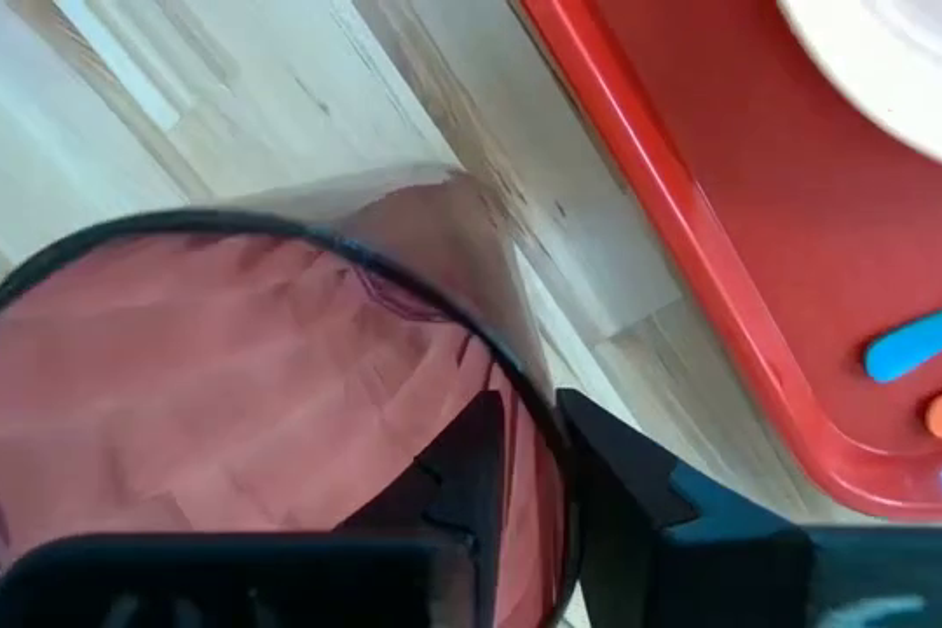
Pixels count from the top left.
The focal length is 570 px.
Sideways adjustment for the tray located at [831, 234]?
a) right by 12 centimeters b) left by 12 centimeters
Answer:
a
What's the tool-frame vertical offset between the gripper's line and the tray? Report lengths in cm.
Answer:
Up by 1 centimeter
Advance the TCP 20 centimeters along its approach direction: would it remain short of the blue handle?
a) No b) Yes
Answer:
a
How far is the tray in front of your fingers, counting only the direction they point?
a) 12 centimeters b) 2 centimeters c) 5 centimeters
Answer:
a
